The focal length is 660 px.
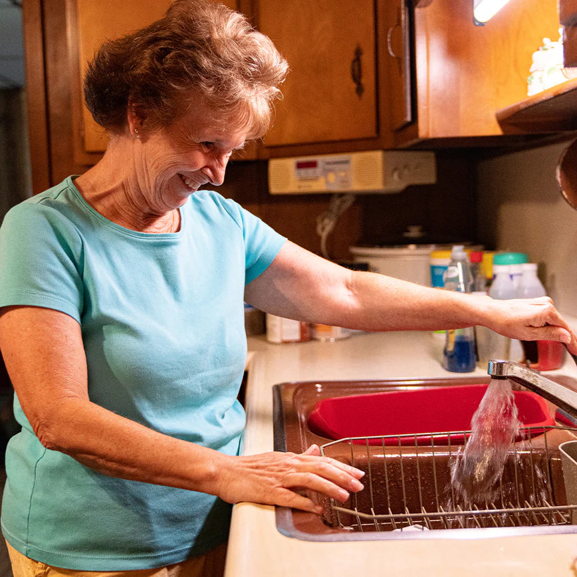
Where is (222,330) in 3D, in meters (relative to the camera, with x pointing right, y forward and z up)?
(-0.10, 1.02, -0.06)

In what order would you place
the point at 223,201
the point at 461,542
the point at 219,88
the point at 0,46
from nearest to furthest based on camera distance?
1. the point at 461,542
2. the point at 219,88
3. the point at 223,201
4. the point at 0,46

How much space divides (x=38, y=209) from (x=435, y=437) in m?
0.67

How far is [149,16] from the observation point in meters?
2.14

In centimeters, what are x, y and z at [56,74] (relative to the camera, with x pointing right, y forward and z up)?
(-83, 235, 76)

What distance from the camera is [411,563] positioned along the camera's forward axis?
0.64m

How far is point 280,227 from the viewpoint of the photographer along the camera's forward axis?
246 centimetres

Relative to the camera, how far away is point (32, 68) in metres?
2.34

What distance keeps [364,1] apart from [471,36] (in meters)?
0.60

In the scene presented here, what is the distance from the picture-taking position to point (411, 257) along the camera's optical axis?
2014 millimetres

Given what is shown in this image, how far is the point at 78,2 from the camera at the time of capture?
212 cm

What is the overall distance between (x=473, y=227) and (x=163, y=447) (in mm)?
1898

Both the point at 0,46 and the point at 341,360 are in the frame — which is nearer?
the point at 341,360

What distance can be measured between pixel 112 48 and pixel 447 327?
2.31 ft

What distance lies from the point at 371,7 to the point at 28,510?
164cm

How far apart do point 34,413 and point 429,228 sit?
6.12ft

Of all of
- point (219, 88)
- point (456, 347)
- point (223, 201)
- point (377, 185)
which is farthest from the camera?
point (377, 185)

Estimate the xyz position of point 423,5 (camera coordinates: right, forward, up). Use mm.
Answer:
(284, 1396, 596)

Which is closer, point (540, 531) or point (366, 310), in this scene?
point (540, 531)

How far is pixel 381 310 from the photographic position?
1.19 metres

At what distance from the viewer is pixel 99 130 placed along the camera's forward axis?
2172 millimetres

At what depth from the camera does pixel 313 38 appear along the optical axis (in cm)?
203

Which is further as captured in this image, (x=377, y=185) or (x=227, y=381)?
(x=377, y=185)
